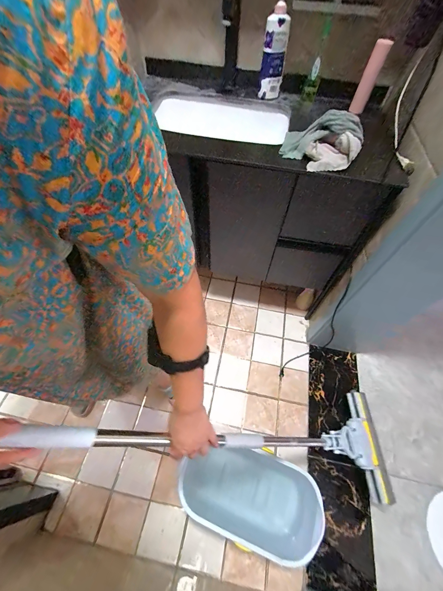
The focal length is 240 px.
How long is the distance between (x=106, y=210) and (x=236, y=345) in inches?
43.49

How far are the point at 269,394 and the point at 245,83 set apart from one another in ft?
4.158

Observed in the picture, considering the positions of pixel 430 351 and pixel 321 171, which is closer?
pixel 321 171

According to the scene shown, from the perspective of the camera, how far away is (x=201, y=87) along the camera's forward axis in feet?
3.123

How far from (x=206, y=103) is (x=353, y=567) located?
1.783 metres

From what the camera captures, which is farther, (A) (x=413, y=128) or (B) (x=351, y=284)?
(B) (x=351, y=284)

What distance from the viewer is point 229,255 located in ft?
3.953

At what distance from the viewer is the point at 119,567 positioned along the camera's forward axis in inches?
29.47

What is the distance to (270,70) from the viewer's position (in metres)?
0.803

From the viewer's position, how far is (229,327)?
1.263m

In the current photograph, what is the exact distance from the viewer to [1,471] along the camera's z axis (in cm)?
90.1

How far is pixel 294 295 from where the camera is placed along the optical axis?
128.4 cm

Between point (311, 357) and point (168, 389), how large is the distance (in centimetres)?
69.9

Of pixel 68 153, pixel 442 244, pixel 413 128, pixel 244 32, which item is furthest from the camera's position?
pixel 244 32

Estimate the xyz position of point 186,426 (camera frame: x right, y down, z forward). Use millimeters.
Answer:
(-62, 229, 422)

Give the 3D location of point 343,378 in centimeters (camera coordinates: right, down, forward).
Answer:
(58.1, 39.5, 114.1)

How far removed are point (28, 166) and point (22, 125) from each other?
19 mm

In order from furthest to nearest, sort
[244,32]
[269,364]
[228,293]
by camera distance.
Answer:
[228,293], [269,364], [244,32]

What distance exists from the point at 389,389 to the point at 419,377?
0.631ft

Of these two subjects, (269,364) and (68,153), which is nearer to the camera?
(68,153)

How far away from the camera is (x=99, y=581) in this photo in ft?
2.214

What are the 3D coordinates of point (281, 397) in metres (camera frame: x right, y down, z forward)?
(0.273, 0.468, 1.099)

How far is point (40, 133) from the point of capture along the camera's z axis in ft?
0.404
